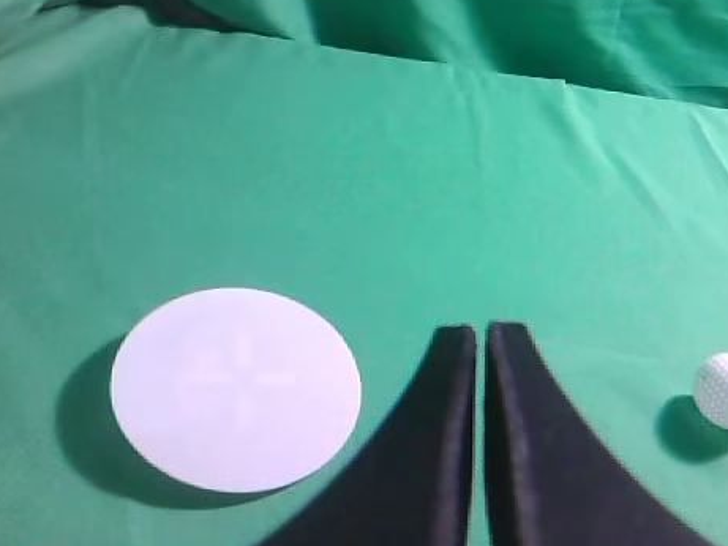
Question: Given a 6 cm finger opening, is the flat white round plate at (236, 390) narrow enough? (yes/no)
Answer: no

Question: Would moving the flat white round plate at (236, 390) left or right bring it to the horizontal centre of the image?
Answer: right

